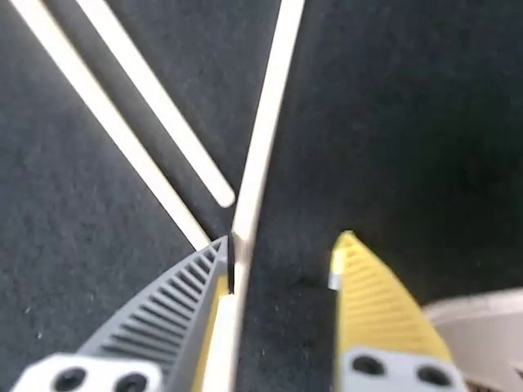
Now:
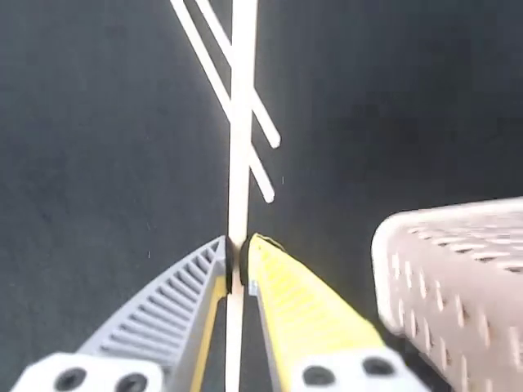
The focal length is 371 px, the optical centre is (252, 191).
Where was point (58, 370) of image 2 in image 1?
on the gripper
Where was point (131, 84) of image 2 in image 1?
out of view
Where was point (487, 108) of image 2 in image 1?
out of view
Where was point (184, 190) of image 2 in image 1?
[76, 276]
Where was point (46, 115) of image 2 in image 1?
out of view
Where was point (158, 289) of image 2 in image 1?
on the gripper
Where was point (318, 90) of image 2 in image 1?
[311, 87]
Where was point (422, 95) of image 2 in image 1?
out of view
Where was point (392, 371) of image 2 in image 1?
on the gripper
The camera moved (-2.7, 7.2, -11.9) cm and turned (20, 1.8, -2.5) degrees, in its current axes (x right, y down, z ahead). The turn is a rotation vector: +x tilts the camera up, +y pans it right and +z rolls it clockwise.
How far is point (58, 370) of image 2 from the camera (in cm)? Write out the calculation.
Same point in image 1: it moves with the camera, so can't triangulate
Depth by eye ≈ 7.0 cm
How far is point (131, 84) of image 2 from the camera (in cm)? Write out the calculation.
Same point in image 1: out of view, so can't triangulate
Depth by eye ≈ 22.9 cm
